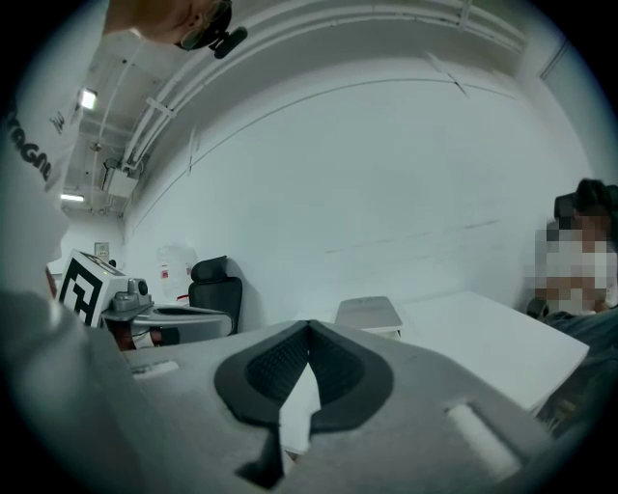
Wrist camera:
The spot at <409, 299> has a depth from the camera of 60.1 centimetres.
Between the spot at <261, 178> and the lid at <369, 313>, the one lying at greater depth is the spot at <261, 178>.
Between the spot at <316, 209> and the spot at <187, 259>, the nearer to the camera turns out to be the spot at <316, 209>.
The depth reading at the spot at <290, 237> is 79.1 centimetres.
